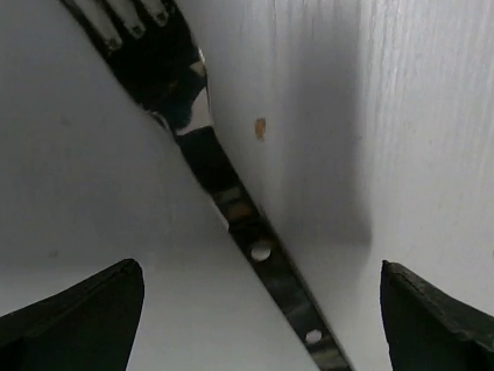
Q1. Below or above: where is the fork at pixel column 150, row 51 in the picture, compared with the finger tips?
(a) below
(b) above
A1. b

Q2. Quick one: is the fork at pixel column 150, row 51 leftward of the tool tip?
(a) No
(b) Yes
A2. b

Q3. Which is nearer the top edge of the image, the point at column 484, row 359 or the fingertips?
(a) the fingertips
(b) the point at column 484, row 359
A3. a

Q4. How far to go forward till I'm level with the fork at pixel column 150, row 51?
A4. 2.6 cm

